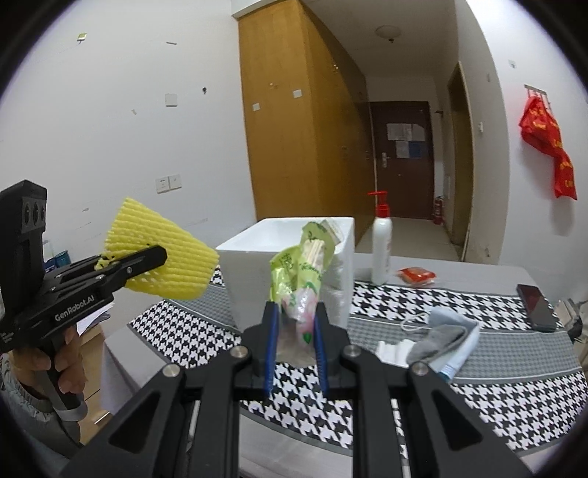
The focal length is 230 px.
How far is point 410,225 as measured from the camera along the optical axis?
322.5 cm

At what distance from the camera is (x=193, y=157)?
1.23m

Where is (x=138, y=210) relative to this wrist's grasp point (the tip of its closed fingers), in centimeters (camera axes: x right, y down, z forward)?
(-13.4, -7.1, 2.7)

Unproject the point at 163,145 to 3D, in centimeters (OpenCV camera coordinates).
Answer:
(-75.1, -60.5, 103.3)

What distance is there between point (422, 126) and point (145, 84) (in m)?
3.75

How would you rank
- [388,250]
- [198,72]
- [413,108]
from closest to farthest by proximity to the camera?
1. [388,250]
2. [198,72]
3. [413,108]

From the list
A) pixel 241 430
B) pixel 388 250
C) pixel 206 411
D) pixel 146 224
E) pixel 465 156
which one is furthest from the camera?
pixel 465 156

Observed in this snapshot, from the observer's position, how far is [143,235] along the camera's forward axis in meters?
0.16

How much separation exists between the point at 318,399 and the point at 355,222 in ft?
8.07

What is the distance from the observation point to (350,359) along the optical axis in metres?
0.07

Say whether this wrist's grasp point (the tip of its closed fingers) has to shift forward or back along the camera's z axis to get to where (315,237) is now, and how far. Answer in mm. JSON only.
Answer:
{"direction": "forward", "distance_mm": 21}

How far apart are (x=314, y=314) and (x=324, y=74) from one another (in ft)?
6.58

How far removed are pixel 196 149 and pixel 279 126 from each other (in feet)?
2.03

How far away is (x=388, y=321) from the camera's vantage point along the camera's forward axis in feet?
1.17

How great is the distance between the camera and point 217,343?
0.35m

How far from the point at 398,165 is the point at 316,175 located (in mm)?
2596

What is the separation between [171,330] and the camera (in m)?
0.38

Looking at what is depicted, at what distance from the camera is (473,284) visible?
397mm

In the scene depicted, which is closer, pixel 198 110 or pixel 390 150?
pixel 198 110

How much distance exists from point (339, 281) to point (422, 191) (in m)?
3.81

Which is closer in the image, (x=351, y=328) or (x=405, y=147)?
(x=351, y=328)

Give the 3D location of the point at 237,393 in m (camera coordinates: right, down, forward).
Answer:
(-0.020, 0.050, 0.065)

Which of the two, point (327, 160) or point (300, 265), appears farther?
point (327, 160)

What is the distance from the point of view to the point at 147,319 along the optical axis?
41.6 cm

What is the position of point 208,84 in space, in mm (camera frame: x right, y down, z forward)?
(-602, -1165, 1178)

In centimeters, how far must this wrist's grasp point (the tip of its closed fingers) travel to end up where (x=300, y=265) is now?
2.8

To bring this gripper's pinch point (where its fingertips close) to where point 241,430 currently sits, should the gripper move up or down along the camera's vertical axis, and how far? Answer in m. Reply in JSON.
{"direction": "down", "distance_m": 0.176}
